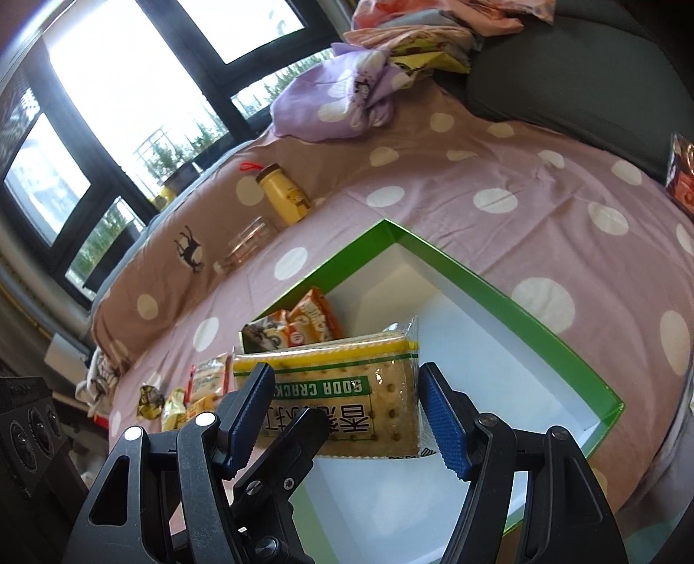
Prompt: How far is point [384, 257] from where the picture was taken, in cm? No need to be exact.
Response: 29 centimeters

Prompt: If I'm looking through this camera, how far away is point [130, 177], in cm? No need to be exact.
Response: 82 centimeters

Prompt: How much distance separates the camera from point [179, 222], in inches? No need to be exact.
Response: 20 inches

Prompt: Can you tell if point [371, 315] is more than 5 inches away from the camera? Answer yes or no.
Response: Yes

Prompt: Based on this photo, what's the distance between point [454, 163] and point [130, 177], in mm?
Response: 1257 millimeters

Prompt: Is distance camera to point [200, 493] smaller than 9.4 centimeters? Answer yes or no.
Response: Yes

